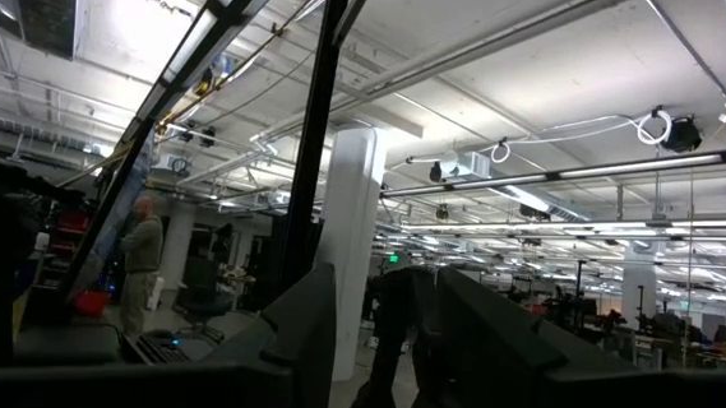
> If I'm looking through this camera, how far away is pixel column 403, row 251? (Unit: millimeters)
5074 millimeters
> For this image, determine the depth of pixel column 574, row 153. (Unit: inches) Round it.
156 inches
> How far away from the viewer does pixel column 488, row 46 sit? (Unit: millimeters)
2520 millimeters
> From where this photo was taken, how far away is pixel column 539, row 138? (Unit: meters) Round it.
3.69 meters
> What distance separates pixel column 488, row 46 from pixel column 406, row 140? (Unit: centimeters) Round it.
177 centimeters
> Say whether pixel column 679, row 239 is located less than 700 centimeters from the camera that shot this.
yes
